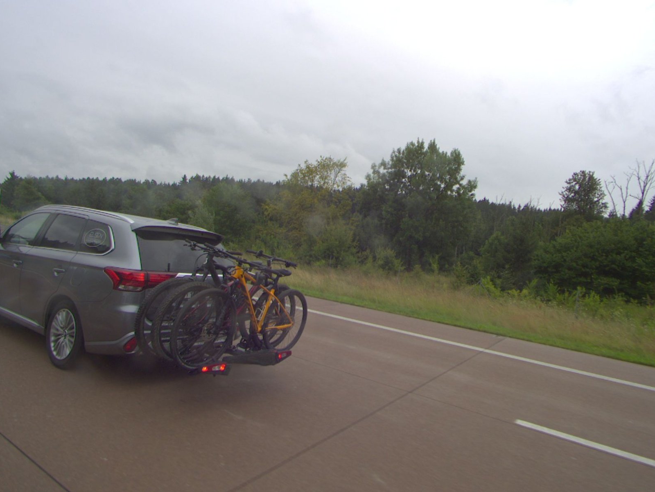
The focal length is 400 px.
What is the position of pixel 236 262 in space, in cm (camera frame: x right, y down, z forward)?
(-73, 13, 331)

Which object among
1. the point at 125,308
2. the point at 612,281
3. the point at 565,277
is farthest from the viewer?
the point at 565,277

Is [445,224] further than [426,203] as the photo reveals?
No

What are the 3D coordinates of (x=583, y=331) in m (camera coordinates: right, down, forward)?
(8.67, 2.78, 13.21)

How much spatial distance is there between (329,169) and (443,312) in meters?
33.3

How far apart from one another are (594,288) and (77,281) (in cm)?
3374

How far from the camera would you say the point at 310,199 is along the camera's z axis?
44688 millimetres

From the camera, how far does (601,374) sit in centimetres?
714

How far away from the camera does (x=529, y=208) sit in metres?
43.4

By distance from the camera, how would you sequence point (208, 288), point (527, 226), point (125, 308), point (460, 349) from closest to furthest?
point (208, 288) < point (125, 308) < point (460, 349) < point (527, 226)

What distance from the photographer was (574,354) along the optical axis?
9075mm

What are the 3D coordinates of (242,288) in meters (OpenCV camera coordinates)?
(-0.67, 0.32, 3.21)

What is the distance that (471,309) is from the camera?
1829 cm

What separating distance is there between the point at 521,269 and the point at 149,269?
45687 mm

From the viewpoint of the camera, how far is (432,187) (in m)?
36.6

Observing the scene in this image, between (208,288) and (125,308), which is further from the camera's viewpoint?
(125,308)

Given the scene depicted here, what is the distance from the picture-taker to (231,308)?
3.14 meters

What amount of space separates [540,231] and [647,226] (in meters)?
20.9

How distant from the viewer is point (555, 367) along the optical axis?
7.29 metres

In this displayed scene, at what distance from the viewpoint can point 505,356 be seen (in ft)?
25.6

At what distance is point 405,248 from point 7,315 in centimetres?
3661

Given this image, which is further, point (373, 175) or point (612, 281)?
point (373, 175)

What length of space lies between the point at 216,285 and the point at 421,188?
36.4 meters
